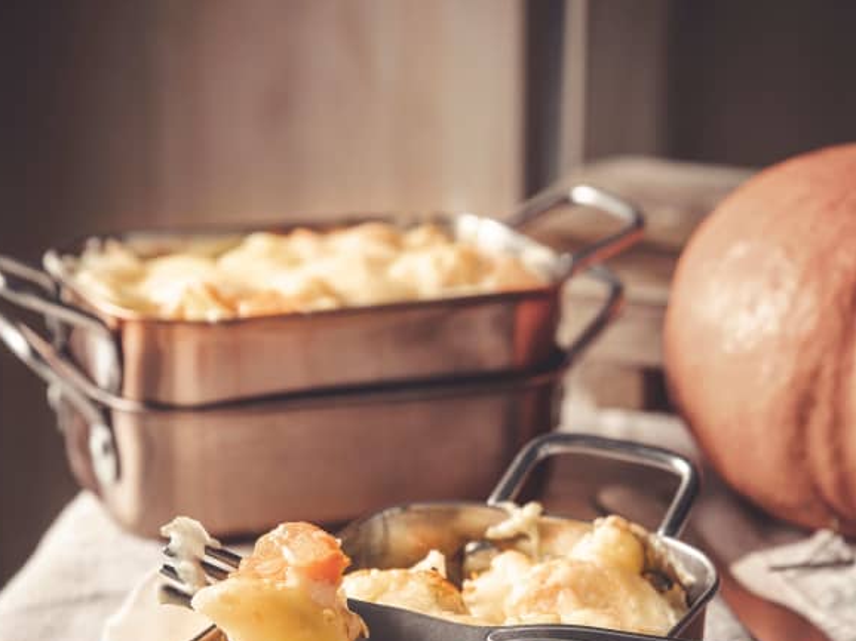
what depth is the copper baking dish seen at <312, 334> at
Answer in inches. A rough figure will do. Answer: about 25in
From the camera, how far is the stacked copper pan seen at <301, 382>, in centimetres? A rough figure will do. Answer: about 65cm
